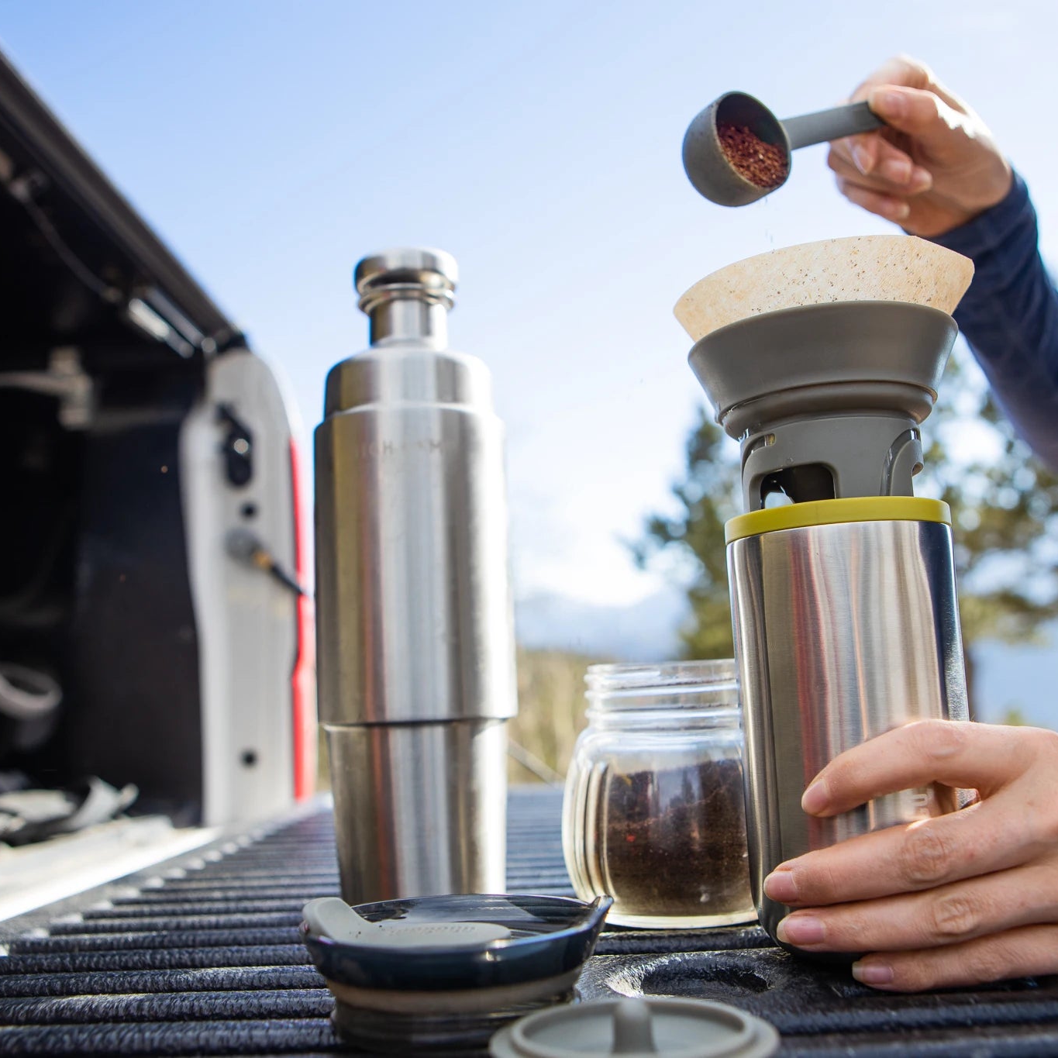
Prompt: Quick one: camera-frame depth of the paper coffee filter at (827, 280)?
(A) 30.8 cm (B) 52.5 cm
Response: B

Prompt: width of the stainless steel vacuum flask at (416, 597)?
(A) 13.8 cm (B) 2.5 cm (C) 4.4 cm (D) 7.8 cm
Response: D

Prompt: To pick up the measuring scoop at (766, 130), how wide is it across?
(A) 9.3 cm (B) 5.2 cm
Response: B

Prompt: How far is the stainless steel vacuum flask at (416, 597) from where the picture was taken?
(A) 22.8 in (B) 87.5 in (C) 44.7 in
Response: A

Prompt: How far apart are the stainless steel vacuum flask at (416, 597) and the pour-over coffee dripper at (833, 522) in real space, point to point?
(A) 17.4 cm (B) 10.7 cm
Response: A

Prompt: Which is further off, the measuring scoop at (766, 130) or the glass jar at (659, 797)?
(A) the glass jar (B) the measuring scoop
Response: B

